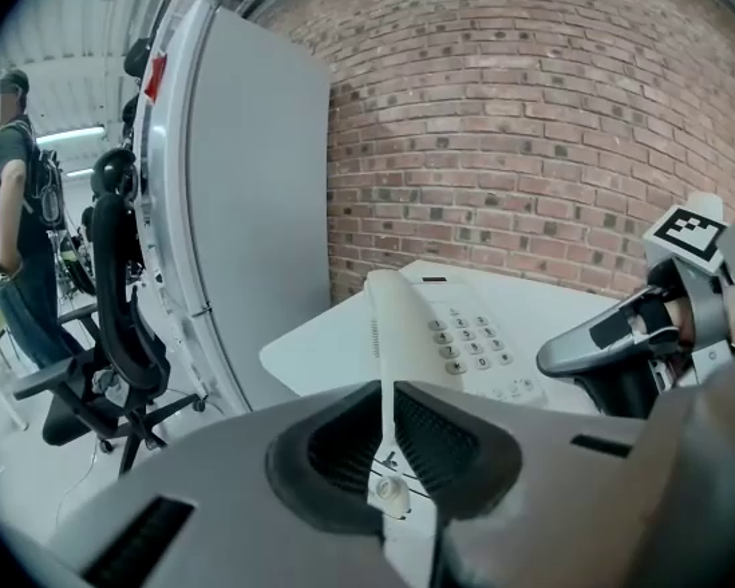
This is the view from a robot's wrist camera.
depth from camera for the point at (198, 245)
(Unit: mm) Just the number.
400
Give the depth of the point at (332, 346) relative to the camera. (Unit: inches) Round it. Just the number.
11
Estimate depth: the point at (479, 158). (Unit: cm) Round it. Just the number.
47
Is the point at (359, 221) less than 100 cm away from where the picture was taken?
yes
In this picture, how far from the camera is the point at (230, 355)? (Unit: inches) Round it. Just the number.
21
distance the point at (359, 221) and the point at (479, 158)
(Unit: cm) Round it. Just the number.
48
